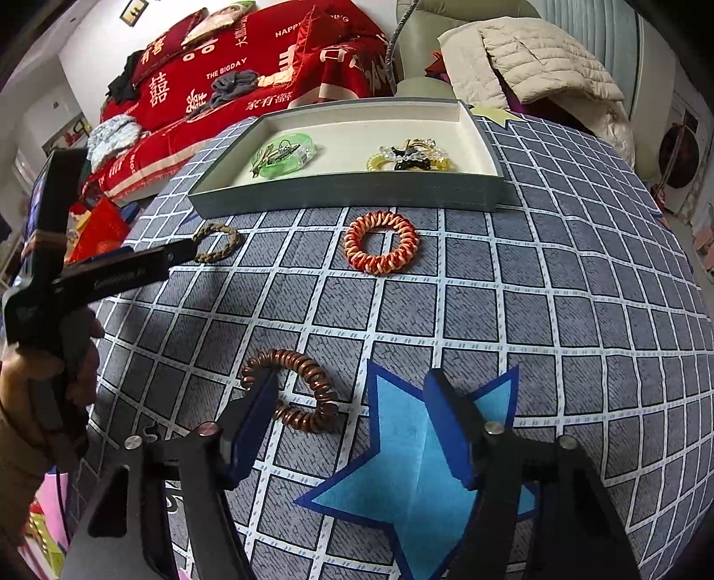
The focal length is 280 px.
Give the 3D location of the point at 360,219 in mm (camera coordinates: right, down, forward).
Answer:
(8, -62, 193)

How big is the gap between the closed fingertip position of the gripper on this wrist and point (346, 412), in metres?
0.021

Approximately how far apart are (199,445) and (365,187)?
0.197m

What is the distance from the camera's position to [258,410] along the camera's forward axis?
0.289 feet

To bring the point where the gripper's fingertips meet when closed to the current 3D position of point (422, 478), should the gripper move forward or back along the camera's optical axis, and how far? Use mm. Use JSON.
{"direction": "back", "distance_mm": 18}

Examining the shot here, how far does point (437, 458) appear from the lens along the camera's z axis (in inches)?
4.53

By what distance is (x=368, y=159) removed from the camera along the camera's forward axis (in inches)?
10.01

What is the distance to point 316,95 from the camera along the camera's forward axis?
71.8 cm

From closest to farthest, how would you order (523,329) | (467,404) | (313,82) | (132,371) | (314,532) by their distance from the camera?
1. (467,404)
2. (314,532)
3. (523,329)
4. (132,371)
5. (313,82)

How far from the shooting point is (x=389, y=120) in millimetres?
310

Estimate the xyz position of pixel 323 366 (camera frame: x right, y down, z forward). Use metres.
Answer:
(-0.014, 0.035, 0.151)

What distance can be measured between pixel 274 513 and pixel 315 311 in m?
0.123

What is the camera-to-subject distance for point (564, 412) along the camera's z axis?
0.110 m

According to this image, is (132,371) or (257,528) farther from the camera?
(132,371)

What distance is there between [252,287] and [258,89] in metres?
1.339

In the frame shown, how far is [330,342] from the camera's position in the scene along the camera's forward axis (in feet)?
0.520

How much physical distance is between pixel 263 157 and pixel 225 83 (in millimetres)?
1262

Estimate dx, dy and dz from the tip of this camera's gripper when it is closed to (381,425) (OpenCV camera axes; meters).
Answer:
(0.015, 0.025, 0.000)

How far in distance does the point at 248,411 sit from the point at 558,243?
23.2 cm

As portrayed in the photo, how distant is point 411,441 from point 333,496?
48 mm

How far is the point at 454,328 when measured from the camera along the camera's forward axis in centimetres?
15.0

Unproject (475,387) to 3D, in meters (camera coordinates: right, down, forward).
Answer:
(0.066, 0.044, 0.130)

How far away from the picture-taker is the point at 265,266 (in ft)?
0.654

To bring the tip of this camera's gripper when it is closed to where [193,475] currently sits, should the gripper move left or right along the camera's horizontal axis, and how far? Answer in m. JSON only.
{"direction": "left", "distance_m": 0.042}

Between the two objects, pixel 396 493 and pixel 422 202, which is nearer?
pixel 396 493

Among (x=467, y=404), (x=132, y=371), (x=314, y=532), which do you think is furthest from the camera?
(x=132, y=371)

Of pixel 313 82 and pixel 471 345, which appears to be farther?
pixel 313 82
